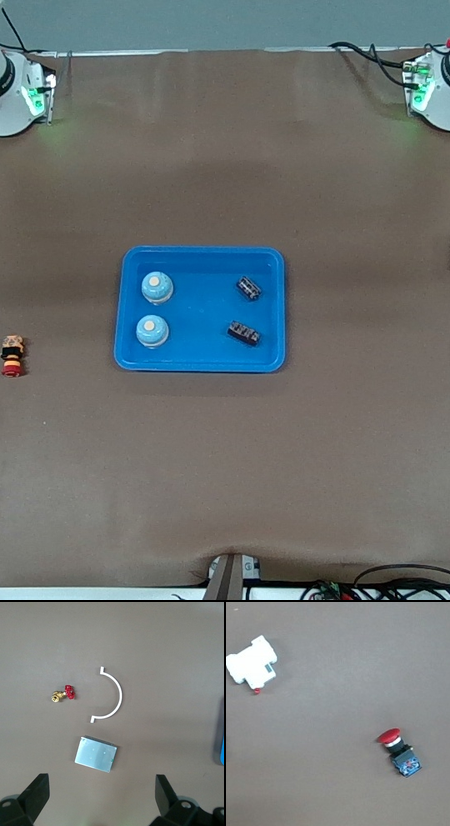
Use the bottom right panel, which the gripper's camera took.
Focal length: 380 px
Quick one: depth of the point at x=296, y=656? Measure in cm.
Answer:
62.8 cm
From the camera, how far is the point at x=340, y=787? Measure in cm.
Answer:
64.2 cm
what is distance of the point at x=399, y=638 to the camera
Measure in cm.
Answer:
65.4 cm
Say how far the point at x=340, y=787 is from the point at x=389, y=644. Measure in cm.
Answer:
25.9 cm
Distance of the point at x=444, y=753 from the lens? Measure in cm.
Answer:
66.9 cm
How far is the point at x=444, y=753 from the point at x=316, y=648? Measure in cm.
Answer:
28.5 cm
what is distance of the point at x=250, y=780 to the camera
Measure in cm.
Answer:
61.8 cm
